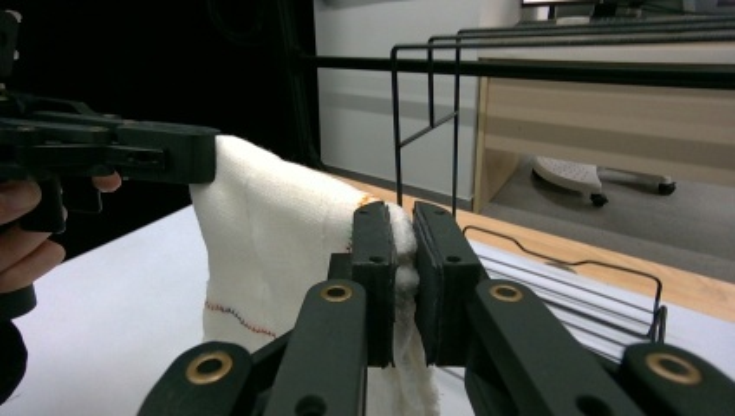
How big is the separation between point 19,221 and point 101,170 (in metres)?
0.047

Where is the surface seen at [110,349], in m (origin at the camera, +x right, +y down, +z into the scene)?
(-0.262, 0.145, 0.381)

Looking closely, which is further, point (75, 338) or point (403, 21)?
point (403, 21)

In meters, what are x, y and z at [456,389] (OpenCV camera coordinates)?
(0.076, 0.153, 0.317)

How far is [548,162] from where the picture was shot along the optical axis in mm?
1881

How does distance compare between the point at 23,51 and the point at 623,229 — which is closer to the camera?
the point at 23,51

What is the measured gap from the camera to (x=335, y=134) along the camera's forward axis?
2036 mm

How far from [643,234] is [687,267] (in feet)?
0.700

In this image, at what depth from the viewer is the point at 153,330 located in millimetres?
401

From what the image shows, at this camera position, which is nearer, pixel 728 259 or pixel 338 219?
pixel 338 219

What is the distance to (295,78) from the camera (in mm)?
1614

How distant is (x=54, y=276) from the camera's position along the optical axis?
0.496 metres

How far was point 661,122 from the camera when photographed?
46.60 inches

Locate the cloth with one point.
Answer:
(269, 234)

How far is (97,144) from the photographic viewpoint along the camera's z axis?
15.9 cm

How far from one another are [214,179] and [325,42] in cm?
178.0

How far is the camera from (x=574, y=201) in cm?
175.8

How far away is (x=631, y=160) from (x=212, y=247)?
4.854 ft
